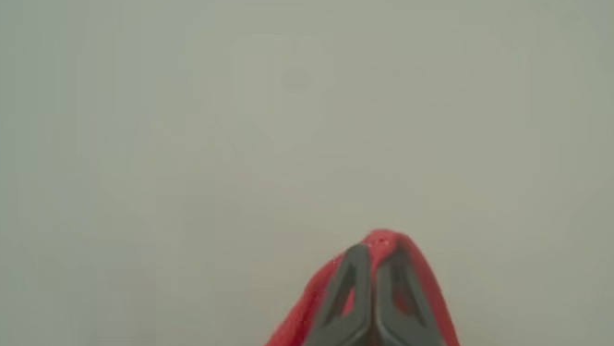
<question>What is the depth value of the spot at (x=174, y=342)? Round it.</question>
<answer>I'd estimate 55 centimetres.</answer>
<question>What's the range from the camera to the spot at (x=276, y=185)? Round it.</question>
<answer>47 centimetres, roughly.</answer>
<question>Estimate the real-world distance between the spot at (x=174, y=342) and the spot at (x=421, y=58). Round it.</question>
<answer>Estimated: 42 centimetres.</answer>
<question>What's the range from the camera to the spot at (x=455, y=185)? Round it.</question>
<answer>42 centimetres.</answer>
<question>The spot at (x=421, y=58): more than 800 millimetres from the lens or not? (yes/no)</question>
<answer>no</answer>
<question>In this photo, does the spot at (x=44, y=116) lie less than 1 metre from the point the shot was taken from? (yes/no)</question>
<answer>yes</answer>
